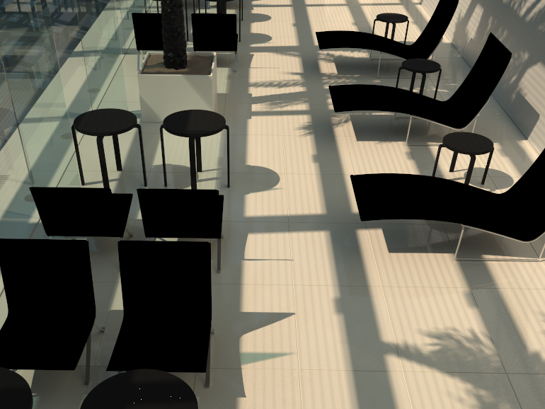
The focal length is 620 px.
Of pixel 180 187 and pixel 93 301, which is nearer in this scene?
pixel 93 301

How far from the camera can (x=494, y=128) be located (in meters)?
9.11

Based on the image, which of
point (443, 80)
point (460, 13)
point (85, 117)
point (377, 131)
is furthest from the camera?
point (460, 13)

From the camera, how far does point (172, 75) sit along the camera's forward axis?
869 centimetres

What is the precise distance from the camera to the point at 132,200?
23.1 ft

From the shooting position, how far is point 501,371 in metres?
4.82

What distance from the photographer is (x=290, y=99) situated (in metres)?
9.89

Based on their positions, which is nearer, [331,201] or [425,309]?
[425,309]

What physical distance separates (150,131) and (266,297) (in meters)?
3.96

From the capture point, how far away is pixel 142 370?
143 inches

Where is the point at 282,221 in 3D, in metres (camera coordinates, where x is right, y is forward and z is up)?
(0.10, 6.75, -0.19)

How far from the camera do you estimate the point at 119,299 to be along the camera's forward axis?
17.9ft

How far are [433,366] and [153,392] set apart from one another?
2427 mm

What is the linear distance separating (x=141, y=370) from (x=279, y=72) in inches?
315

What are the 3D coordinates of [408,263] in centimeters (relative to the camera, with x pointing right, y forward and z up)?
(133, 612, -58)

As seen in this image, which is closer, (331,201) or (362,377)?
(362,377)

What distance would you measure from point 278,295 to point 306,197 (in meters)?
1.88

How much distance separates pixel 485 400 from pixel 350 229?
255 centimetres

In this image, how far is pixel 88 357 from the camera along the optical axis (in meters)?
4.59

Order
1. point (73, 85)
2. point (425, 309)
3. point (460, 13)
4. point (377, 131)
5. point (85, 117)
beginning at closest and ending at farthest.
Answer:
point (425, 309) → point (85, 117) → point (73, 85) → point (377, 131) → point (460, 13)

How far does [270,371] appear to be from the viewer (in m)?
4.72

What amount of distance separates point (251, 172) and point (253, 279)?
221cm

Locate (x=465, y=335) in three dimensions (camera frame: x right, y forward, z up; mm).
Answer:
(1637, 5197, -1101)
